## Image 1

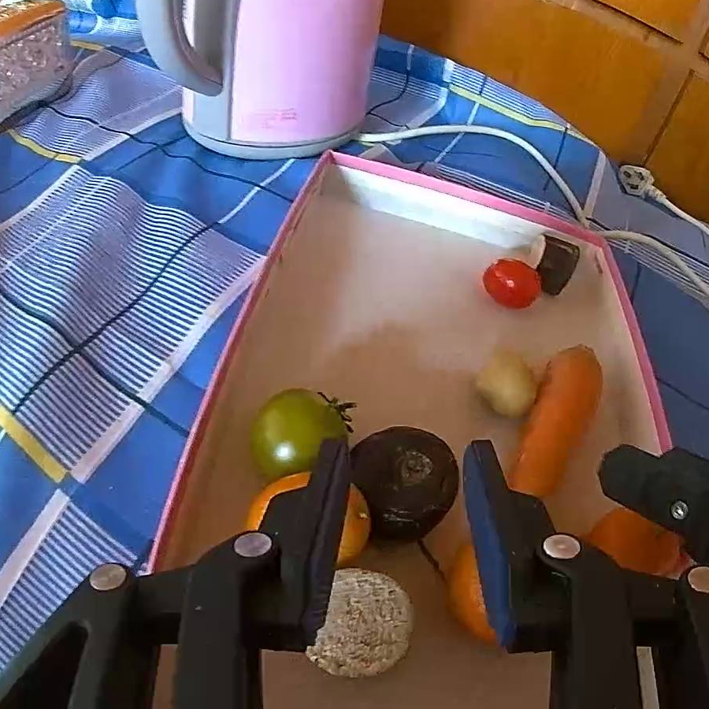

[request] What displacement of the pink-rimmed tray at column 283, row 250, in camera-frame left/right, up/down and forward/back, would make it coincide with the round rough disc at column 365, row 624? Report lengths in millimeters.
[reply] right: 45, down: 119, back: 102
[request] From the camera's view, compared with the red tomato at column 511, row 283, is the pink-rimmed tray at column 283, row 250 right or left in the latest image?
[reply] left
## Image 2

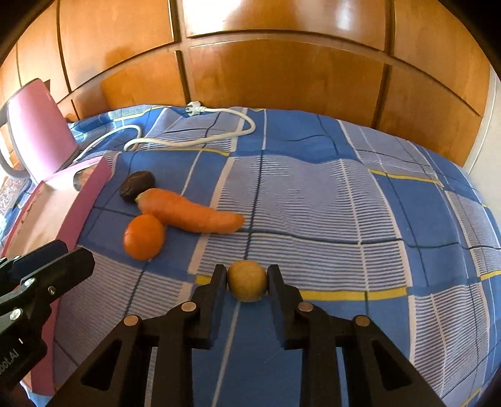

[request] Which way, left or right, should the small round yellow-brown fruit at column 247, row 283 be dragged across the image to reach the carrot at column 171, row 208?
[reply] left
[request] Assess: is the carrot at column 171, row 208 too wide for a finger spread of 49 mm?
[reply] no
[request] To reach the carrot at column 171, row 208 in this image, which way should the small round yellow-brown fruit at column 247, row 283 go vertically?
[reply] up
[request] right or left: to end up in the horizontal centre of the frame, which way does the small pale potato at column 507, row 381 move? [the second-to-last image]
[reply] left
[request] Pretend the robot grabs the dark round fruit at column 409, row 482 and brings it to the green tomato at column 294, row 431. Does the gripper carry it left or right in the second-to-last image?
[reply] left
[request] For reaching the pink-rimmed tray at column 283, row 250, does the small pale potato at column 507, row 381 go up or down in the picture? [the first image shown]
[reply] up
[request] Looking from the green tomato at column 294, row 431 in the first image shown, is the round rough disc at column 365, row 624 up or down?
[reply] down
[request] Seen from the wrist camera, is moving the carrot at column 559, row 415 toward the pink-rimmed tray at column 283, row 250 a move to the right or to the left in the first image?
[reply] left
